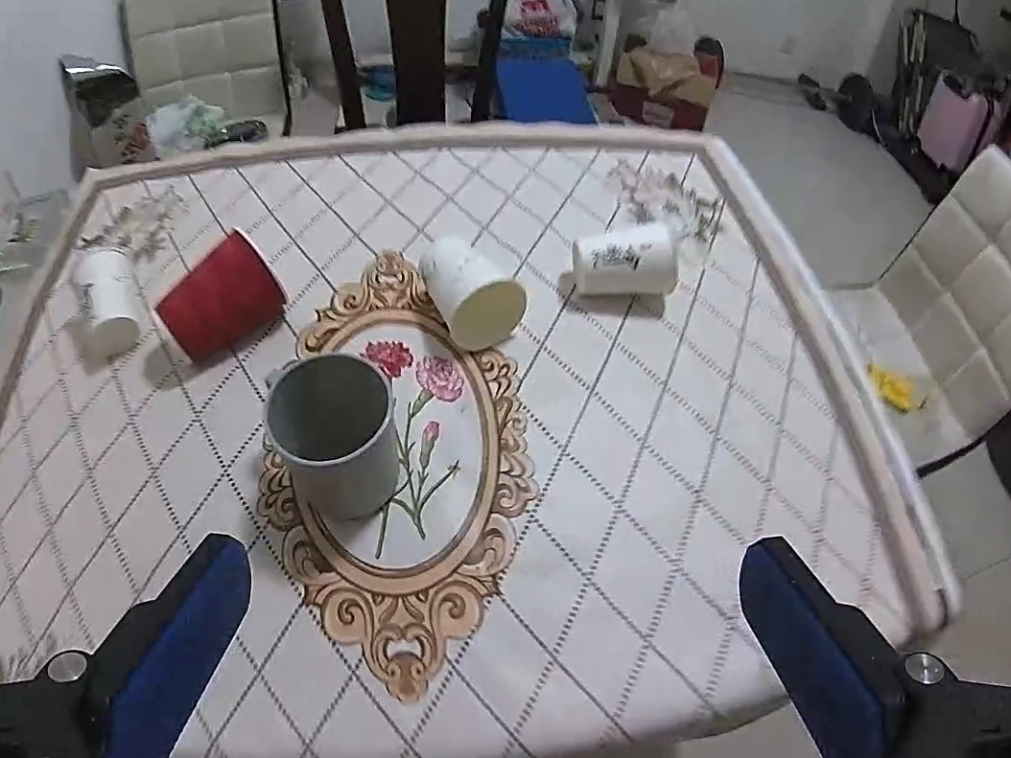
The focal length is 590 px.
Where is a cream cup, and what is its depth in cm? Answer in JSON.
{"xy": [475, 291], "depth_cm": 46.9}
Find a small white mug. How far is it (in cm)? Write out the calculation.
Pixel: (625, 263)
Opposite edges: (573, 258), (679, 259)
Size in pixels = sqrt((679 - 573)^2 + (259 - 258)^2) = 106 px
Actual size: about 9.8 cm
Depth = focal length * actual size / size in pixels = 590 * 9.8 / 106 = 54.5 cm
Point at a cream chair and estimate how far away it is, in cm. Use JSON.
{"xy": [998, 306], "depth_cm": 75.6}
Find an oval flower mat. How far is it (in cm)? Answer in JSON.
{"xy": [441, 564], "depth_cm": 40.4}
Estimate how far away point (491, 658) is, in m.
0.36
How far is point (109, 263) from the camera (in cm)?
48.4
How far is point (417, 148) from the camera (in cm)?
70.3
